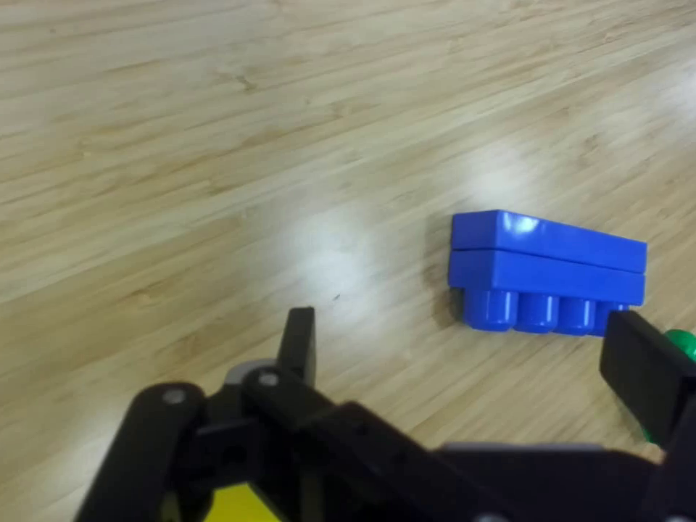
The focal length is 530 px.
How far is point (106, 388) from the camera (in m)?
0.19
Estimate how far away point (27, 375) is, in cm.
17.9
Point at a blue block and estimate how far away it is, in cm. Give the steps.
Pixel: (494, 229)
Endpoints: (547, 257), (552, 221)
Apparent size = √((552 - 547)² + (257 - 221)²) = 36 px
Actual size ≈ 1.9 cm
Distance = focal length · actual size / apparent size = 530 · 1.9 / 36 = 28.0 cm
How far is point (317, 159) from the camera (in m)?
0.24
